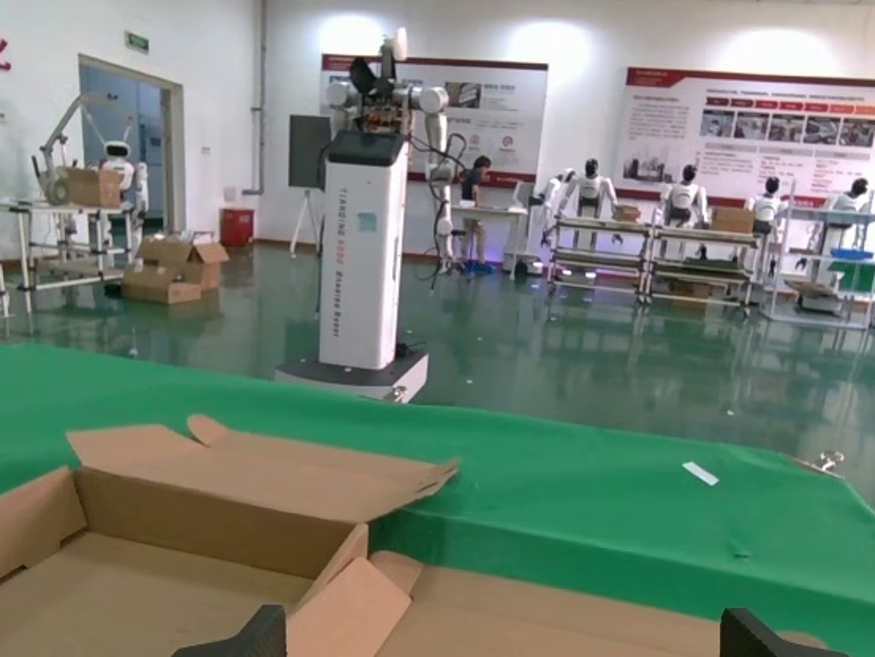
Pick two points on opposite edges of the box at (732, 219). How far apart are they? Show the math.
Physical span ≈ 36.7 cm
Opposite edges: (713, 218), (754, 222)
Apparent span = sqrt((754 - 713)^2 + (222 - 218)^2) = 41 px
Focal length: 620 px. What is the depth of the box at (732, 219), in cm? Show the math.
Depth = focal length * physical span / apparent span = 620 * 36.7 / 41 = 555.0 cm
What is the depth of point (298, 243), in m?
7.099
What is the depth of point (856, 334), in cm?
534.8
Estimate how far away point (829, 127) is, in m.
5.977
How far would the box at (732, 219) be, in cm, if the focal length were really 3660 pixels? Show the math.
Depth = focal length * physical span / apparent span = 3660 * 36.7 / 41 = 3276.1 cm
